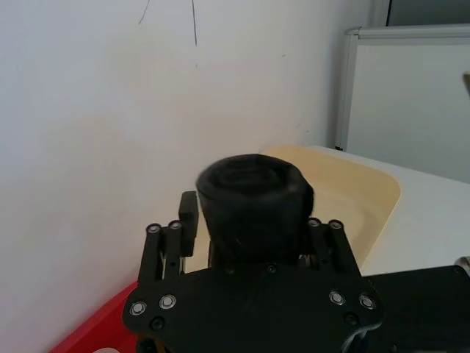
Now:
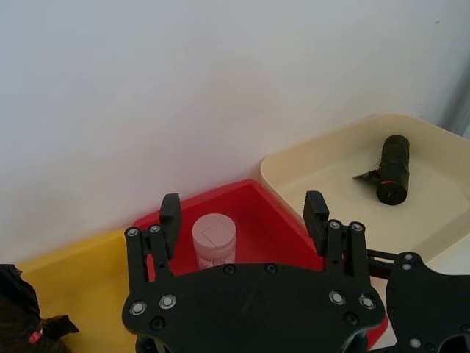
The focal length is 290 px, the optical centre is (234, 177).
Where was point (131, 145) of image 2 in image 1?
out of view
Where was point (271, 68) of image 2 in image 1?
[115, 159]
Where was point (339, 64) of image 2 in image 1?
[197, 123]
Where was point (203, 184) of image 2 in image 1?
[80, 304]
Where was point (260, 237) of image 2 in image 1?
hidden
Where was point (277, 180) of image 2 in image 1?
hidden
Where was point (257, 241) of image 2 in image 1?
hidden
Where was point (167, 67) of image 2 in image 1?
out of view
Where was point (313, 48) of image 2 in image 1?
[160, 121]
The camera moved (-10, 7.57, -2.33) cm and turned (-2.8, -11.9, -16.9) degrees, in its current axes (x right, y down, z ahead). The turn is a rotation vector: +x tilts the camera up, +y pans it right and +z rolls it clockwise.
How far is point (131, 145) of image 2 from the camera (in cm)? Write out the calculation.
Match in image 1: out of view, so can't triangulate
Depth by eye ≈ 31.6 cm
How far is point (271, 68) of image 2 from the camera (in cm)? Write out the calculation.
Match in image 1: (115, 159)
Lens distortion: small
With the camera's turn undone = (115, 159) rotated by (2.8, 11.9, 16.9) degrees = (191, 123)
Shift in x = 191 - 271 = -80 px
Pixels from centre = 191 - 234 = -43 px
Depth = (focal length × move right - pixels from centre × move ahead) / shift = (290 × (-10) - (-43) × (-2.33)) / (-80) = (-2900 - 100.19) / (-80) = -3000.19 / (-80) = 37.5 cm
